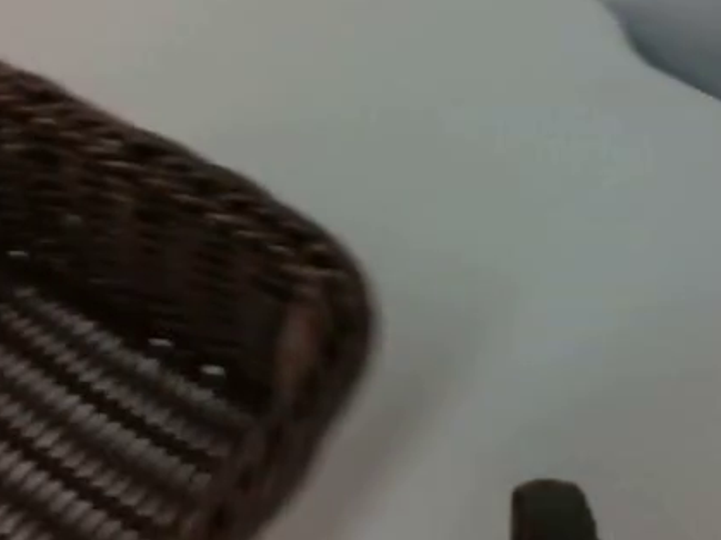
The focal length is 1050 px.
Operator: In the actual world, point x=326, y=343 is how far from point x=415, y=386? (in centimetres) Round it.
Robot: 10
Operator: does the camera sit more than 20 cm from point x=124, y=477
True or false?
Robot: true
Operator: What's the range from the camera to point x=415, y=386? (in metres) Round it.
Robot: 0.50
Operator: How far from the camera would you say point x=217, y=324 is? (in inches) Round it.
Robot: 19
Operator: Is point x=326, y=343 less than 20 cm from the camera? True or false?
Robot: false
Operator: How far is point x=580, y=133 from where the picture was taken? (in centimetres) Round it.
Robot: 58
